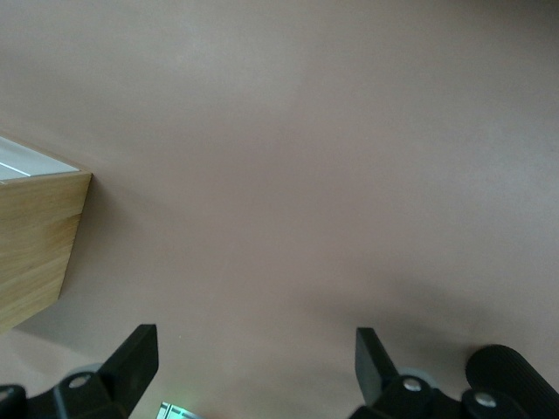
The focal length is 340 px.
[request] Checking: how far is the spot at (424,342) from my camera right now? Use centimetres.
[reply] About 56.7 cm from the camera.
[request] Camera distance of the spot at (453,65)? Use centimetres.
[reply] It's roughly 47.8 cm from the lens.
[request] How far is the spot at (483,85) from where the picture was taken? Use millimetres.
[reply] 479 mm or so.
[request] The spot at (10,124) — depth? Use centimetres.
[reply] Approximately 56.5 cm.
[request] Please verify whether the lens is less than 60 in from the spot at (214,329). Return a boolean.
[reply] true
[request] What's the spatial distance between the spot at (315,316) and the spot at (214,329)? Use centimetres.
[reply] That's roughly 18.3 cm.
